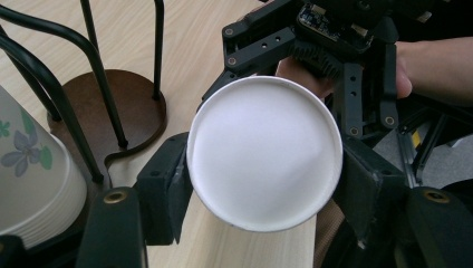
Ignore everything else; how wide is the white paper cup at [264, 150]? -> 4.9 centimetres
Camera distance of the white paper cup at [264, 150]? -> 7.8 centimetres
